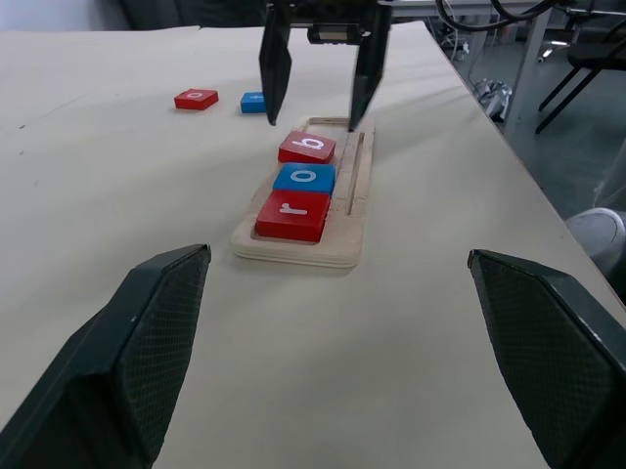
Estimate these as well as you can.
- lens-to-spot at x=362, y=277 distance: 15 centimetres
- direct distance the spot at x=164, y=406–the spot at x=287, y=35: 21 centimetres
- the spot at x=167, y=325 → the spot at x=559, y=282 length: 7 centimetres
